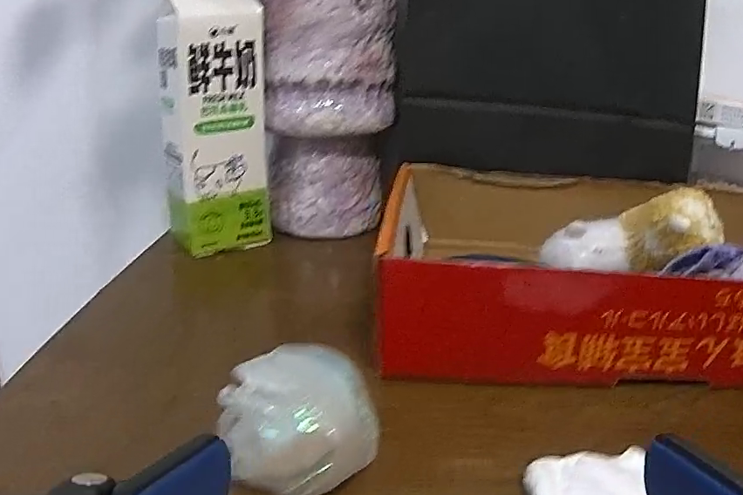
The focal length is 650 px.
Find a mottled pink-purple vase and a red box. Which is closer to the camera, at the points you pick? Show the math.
Mottled pink-purple vase: at (332, 15), depth ≈ 47.8 cm
Red box: at (477, 322), depth ≈ 33.0 cm
Comparison: 33.0 < 47.8
Answer: red box
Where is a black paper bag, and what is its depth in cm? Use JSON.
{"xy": [550, 42], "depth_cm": 50.1}
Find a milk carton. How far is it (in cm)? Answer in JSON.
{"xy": [211, 30], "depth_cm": 44.9}
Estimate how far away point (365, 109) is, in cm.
51.8
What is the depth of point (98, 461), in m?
0.26
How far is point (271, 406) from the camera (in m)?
0.23
